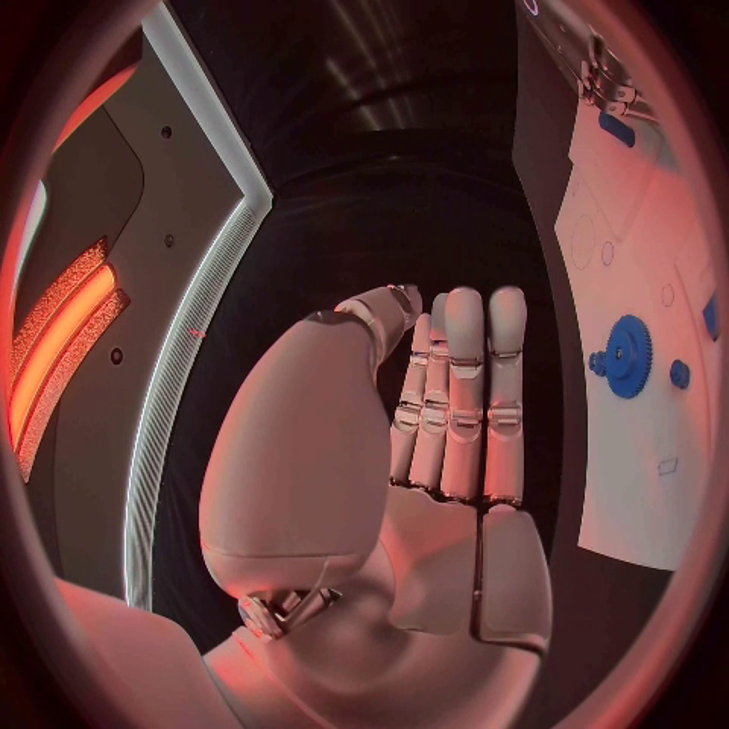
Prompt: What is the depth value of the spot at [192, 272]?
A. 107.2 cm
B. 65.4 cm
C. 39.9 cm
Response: A. 107.2 cm

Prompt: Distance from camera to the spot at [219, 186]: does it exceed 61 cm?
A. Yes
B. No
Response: A. Yes

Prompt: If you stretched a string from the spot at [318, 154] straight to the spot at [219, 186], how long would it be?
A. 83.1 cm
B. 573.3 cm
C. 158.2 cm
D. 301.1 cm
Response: A. 83.1 cm

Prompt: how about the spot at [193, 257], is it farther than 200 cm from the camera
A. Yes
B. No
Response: B. No

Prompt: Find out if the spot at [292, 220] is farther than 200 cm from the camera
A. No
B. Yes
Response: A. No

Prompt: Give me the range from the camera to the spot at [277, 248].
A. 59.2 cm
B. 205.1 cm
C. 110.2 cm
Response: C. 110.2 cm

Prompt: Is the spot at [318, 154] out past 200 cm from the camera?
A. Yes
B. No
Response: B. No

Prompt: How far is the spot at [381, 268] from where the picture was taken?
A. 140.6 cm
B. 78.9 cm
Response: B. 78.9 cm

